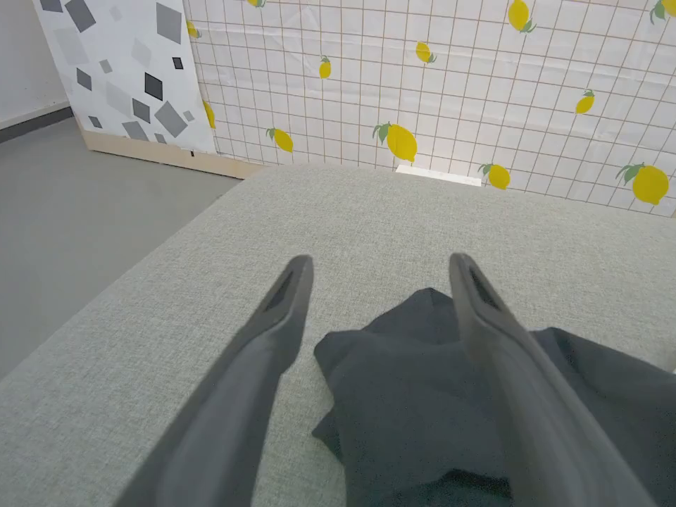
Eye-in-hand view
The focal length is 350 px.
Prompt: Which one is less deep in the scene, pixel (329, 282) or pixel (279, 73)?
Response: I'd say pixel (329, 282).

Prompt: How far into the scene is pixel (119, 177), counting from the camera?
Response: The depth is 1.154 m.

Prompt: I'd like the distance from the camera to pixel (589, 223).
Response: Roughly 0.305 m.

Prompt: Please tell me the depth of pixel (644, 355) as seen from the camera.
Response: I'd say 0.187 m.

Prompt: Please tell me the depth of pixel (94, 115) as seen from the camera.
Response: 1.159 m or so.

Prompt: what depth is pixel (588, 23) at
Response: It's about 0.595 m away.

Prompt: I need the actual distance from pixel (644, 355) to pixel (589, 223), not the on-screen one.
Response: They're about 0.159 m apart.

